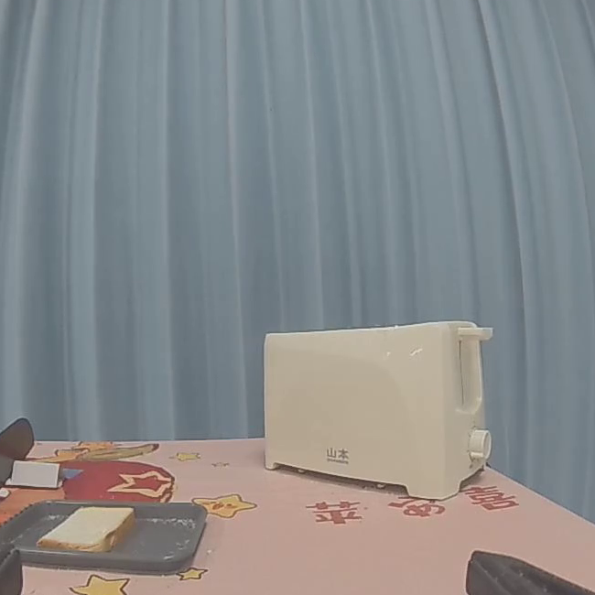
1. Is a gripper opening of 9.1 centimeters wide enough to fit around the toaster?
No.
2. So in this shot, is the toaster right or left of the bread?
right
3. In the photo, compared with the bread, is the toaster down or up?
up
